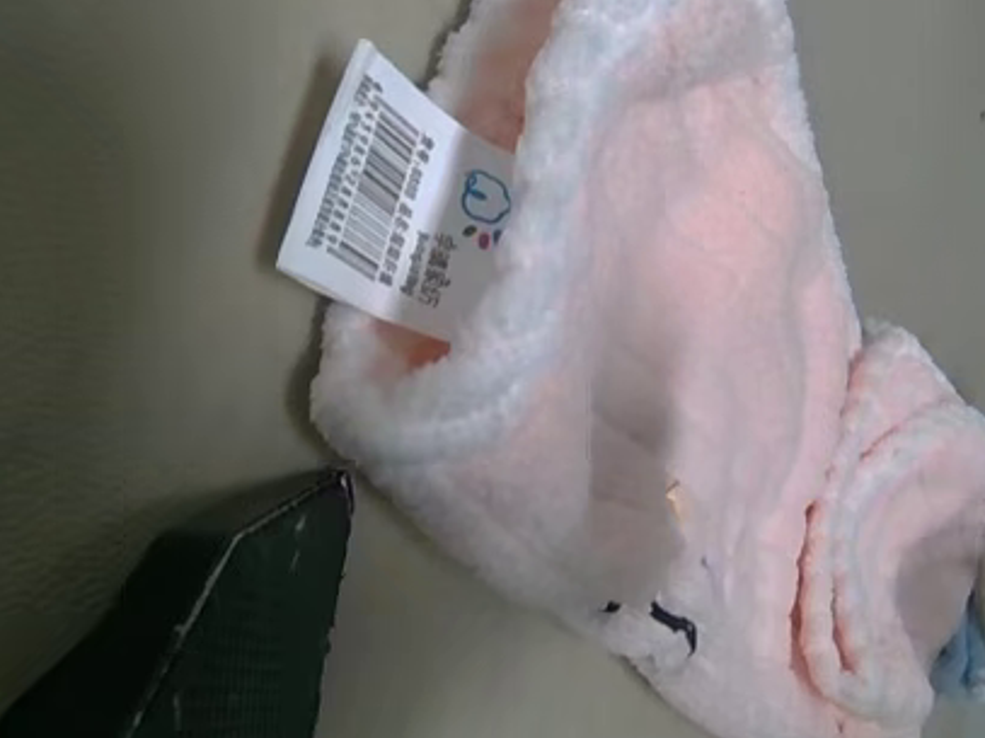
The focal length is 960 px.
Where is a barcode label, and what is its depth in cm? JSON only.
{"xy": [398, 204], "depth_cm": 9.5}
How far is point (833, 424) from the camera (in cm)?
20.8
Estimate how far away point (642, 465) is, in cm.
13.1
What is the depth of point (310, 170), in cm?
8.8
